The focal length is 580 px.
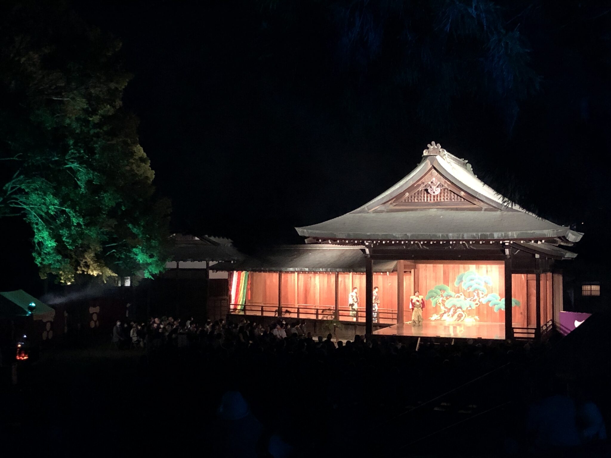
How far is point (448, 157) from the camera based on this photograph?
2177 centimetres

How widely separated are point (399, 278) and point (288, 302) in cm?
740

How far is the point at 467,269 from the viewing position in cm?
2197

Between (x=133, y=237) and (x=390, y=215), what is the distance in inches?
345

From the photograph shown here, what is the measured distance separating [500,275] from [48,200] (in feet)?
51.0

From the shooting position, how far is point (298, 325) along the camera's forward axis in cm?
1973

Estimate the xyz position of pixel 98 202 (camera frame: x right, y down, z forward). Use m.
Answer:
(-6.16, -0.79, 17.23)

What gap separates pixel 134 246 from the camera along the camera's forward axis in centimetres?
1986

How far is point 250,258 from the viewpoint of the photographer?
27.4 metres

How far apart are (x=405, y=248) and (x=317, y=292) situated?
26.7 feet

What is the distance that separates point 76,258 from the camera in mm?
17422

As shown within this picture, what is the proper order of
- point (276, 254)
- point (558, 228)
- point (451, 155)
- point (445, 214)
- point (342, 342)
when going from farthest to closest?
1. point (276, 254)
2. point (451, 155)
3. point (445, 214)
4. point (558, 228)
5. point (342, 342)

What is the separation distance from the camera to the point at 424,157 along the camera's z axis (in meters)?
19.1

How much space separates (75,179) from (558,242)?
14225 mm

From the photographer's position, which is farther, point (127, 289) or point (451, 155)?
point (127, 289)

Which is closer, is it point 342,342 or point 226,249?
point 342,342

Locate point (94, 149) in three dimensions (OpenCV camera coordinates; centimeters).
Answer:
(-634, -237, 1738)

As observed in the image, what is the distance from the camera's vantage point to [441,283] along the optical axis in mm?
22359

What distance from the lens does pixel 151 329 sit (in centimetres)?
1722

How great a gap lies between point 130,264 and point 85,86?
22.4ft

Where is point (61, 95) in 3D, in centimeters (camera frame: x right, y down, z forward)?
(-679, -372, 1611)

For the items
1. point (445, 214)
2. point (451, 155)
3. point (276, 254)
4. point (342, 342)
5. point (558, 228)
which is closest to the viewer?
point (342, 342)

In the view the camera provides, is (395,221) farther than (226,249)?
No
